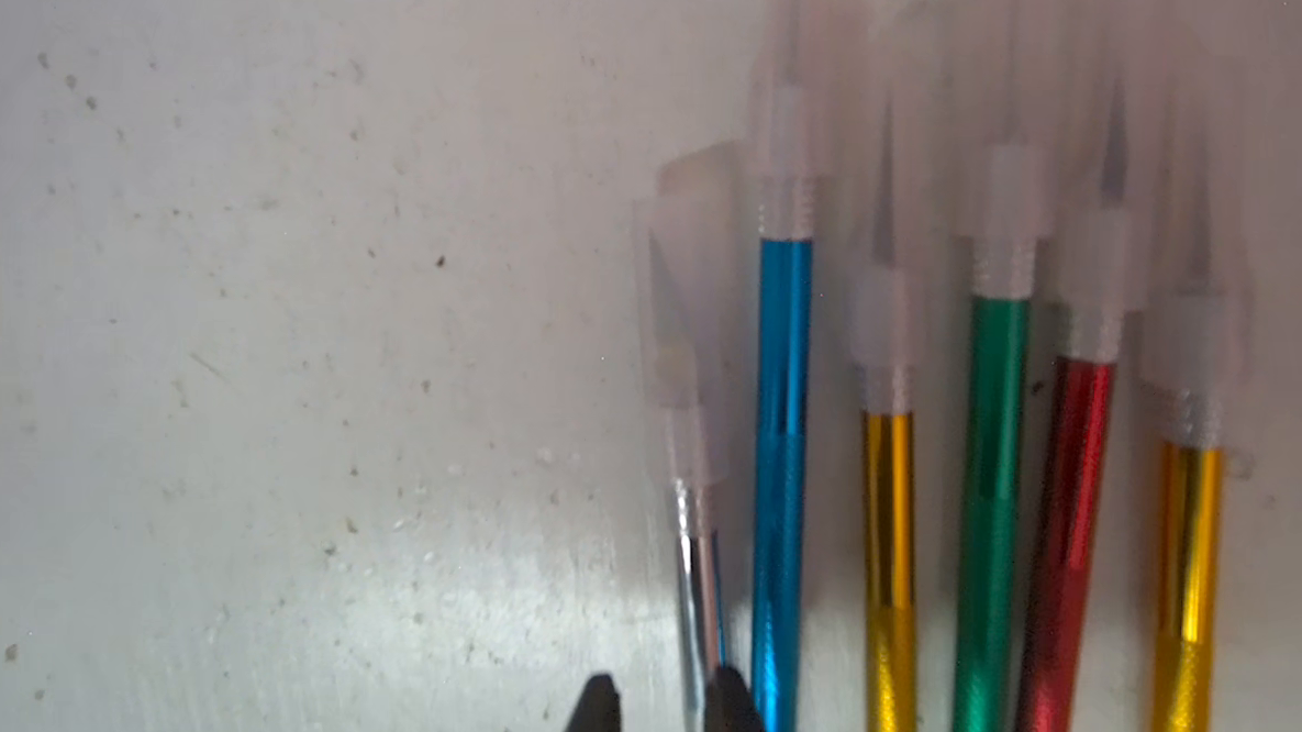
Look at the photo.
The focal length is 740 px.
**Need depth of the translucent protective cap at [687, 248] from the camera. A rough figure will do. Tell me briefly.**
12 centimeters.

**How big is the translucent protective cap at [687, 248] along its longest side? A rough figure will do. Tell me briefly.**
Somewhere around 5 centimeters.

